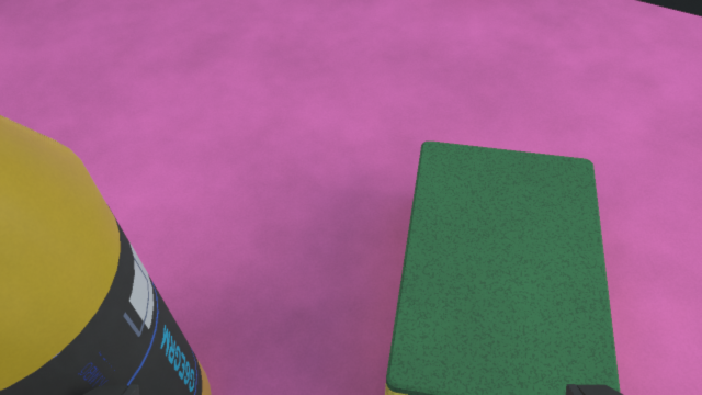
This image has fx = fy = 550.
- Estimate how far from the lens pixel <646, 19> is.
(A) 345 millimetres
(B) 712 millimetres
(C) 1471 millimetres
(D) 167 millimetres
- A
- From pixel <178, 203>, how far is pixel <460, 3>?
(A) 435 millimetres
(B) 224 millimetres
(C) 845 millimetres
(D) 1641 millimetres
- B
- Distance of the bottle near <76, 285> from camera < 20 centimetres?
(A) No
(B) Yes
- B
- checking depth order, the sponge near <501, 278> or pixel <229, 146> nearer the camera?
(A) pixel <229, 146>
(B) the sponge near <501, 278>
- B
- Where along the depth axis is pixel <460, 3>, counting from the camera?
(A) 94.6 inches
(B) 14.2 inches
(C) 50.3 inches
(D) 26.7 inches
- B
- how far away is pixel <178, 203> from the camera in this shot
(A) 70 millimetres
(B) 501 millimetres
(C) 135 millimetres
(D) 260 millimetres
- D
